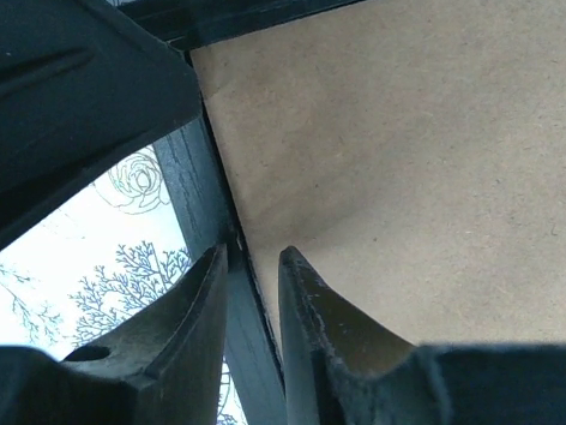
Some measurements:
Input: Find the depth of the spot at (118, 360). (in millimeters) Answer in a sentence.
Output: The estimated depth of the spot at (118, 360) from the camera is 70mm.
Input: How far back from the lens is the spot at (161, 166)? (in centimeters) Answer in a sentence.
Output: The spot at (161, 166) sits 15.4cm from the camera.
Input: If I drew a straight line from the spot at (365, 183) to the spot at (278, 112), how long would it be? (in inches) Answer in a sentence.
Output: The 3D distance between the spot at (365, 183) and the spot at (278, 112) comes to 1.3in.
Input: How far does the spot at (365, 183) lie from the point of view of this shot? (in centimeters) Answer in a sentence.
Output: The depth of the spot at (365, 183) is 15.6cm.
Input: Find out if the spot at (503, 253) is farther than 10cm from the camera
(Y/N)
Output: Y
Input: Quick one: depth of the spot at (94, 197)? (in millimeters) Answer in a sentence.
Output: In camera coordinates, the spot at (94, 197) has a depth of 160mm.
